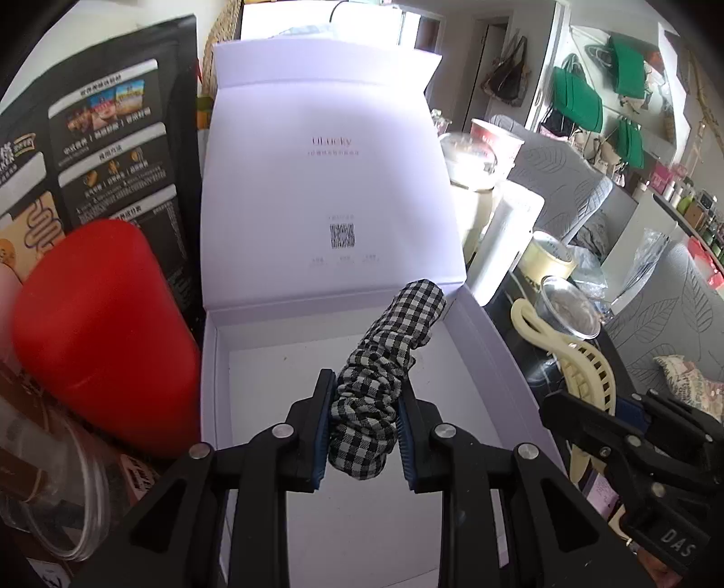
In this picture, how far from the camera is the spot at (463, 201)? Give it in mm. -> Depth: 255 mm.
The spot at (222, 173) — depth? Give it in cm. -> Roughly 18.5 cm.
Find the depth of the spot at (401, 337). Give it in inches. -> Maybe 4.5 in.
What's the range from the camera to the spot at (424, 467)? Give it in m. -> The camera is 0.066 m from the spot at (424, 467).
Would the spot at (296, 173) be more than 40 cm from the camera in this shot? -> No.
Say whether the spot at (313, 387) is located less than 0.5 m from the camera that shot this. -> Yes.
